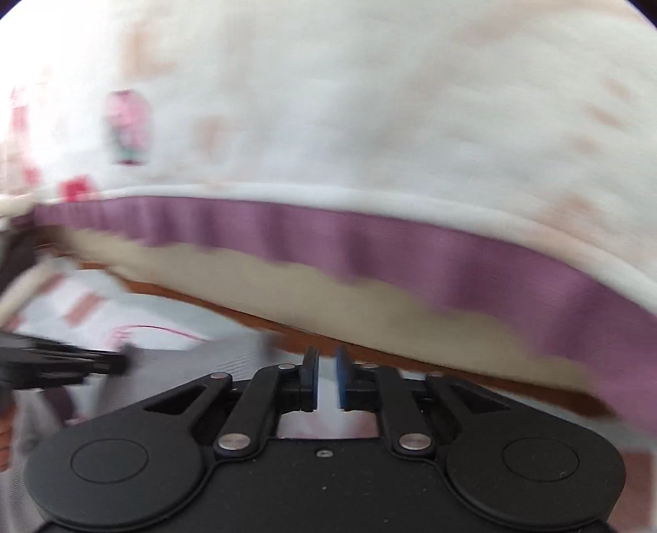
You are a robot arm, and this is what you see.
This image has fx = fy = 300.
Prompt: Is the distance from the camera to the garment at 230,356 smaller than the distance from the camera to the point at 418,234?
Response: no

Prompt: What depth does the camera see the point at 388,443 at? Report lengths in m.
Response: 0.056 m

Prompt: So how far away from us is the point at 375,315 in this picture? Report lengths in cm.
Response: 20.6 cm

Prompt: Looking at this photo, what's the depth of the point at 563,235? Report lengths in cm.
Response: 9.1 cm

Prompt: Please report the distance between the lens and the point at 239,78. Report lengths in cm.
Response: 13.2 cm

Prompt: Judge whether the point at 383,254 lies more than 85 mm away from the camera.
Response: yes

